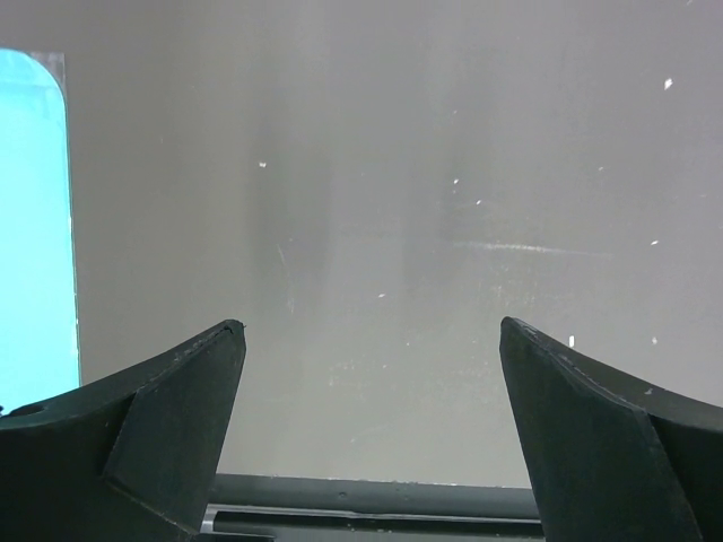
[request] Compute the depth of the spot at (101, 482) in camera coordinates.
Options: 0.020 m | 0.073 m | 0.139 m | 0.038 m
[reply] 0.073 m
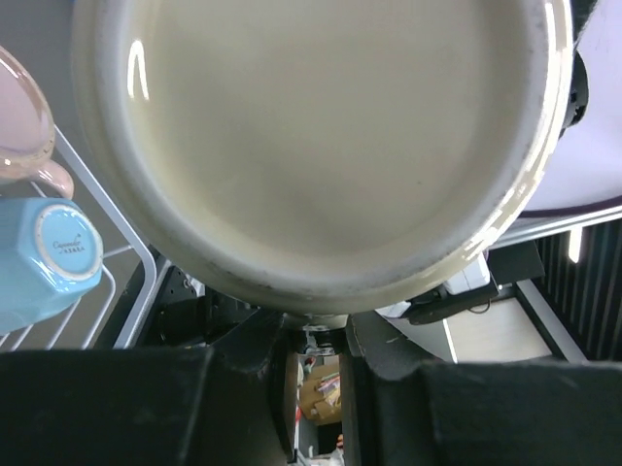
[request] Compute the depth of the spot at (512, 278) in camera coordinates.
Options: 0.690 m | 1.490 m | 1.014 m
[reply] 1.014 m
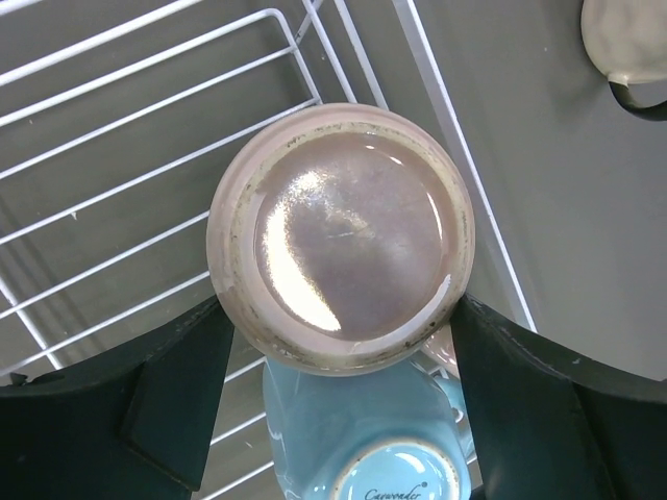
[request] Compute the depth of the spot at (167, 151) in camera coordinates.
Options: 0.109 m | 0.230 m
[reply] 0.230 m
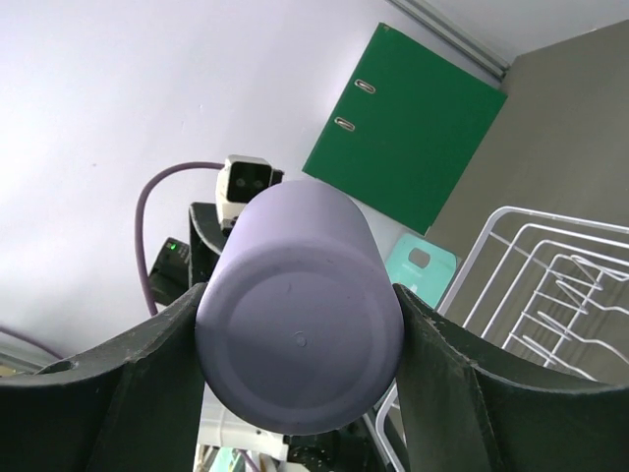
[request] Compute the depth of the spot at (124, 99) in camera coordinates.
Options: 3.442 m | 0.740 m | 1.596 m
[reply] 0.740 m
